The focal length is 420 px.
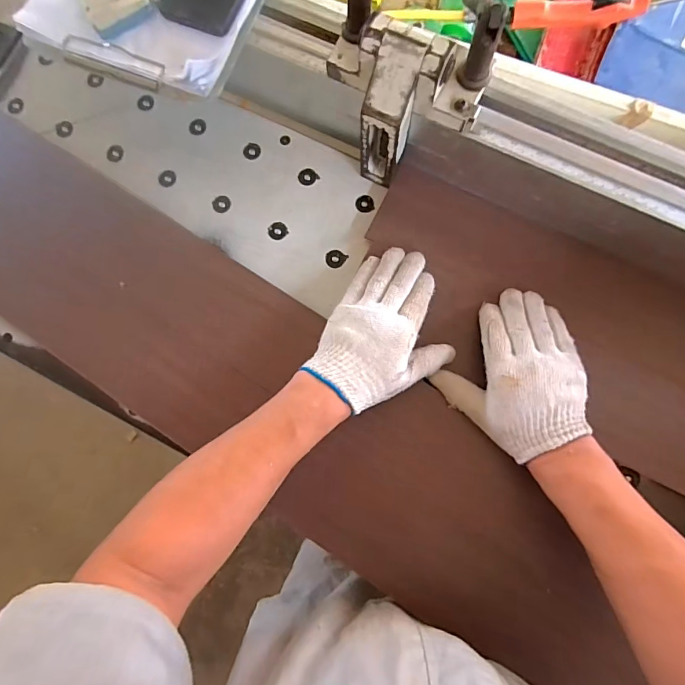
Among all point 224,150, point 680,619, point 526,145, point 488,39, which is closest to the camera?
point 680,619

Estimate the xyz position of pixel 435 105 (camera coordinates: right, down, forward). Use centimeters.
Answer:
(8.6, -21.9, 38.9)

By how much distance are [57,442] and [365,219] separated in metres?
1.560

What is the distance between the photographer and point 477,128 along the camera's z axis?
40.6 centimetres

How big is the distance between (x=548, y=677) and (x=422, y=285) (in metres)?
0.385

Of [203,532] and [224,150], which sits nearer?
[203,532]

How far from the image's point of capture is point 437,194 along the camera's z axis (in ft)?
1.626

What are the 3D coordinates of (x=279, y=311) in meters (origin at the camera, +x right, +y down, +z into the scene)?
(-0.070, -0.035, 0.475)

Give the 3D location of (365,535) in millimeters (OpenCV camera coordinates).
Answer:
(24, 200, 439)

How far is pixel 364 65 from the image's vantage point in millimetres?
380

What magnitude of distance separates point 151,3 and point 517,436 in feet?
1.843

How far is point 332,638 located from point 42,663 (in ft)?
0.736

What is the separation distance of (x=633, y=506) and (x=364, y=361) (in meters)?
0.253

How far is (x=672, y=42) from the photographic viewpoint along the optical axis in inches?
20.39

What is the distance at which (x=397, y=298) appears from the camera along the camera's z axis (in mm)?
432

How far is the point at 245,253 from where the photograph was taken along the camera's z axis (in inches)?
19.61

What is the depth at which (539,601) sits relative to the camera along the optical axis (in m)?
0.415

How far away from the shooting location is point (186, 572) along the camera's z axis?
1.094 feet

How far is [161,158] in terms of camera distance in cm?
52.7

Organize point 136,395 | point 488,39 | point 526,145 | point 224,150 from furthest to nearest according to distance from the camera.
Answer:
point 224,150 > point 136,395 > point 526,145 > point 488,39

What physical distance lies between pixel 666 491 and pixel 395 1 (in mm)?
749

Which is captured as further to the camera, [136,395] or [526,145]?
[136,395]

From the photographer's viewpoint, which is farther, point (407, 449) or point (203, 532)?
point (407, 449)
